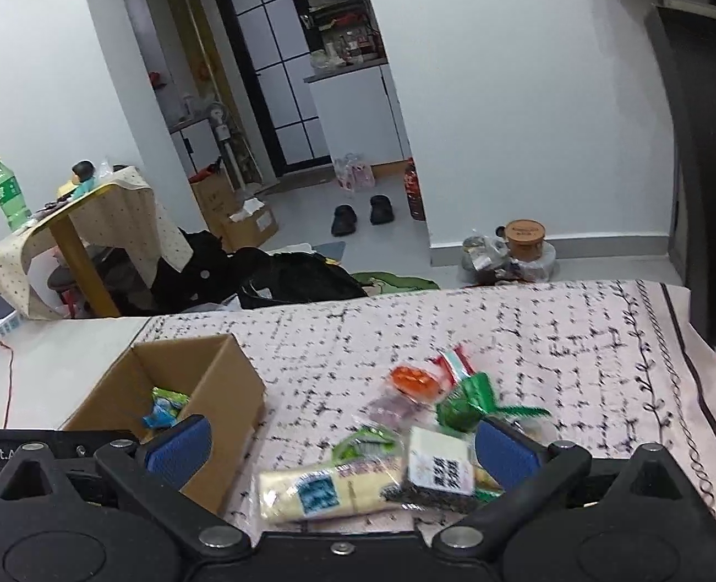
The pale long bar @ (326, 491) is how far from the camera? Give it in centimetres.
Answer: roughly 28.0 centimetres
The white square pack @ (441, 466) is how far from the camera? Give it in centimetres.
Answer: roughly 26.6 centimetres
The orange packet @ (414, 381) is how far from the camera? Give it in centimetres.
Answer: roughly 36.8 centimetres
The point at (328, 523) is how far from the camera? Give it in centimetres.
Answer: roughly 28.4 centimetres
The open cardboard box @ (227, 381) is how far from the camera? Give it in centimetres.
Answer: roughly 36.2 centimetres
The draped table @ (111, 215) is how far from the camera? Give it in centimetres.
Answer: roughly 125.7 centimetres
